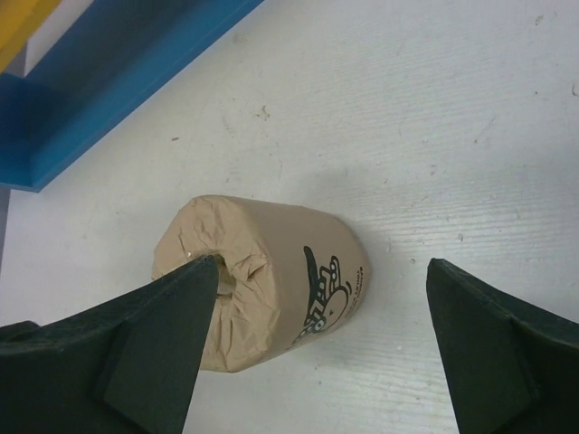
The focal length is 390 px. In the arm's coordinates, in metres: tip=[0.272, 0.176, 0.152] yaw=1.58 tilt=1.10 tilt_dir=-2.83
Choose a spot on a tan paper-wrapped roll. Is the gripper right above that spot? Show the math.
Tan paper-wrapped roll: at (288, 249)
Where the gripper would land: (431, 269)
Offset right in the image ≈ -0.053 m
Offset up in the image ≈ 0.010 m
Image right, in the arm's axes = (cos(yaw), sin(yaw)) = (cos(1.58), sin(1.58)) = (-0.009, 1.000)
Image up, in the arm's axes = (-sin(yaw), cos(yaw)) = (-1.000, -0.009)
Move = offset right × image right + offset up × image up = -0.053 × (-0.009, 1.000) + 0.010 × (-1.000, -0.009) = (-0.010, -0.053) m
Target = tip + move = (0.272, 0.176) + (-0.010, -0.053) = (0.262, 0.123) m
Length of the move = √((-0.010)² + (-0.053)²) = 0.054 m
Lined up (within 0.02 m)? 0.054 ≥ 0.02, so no
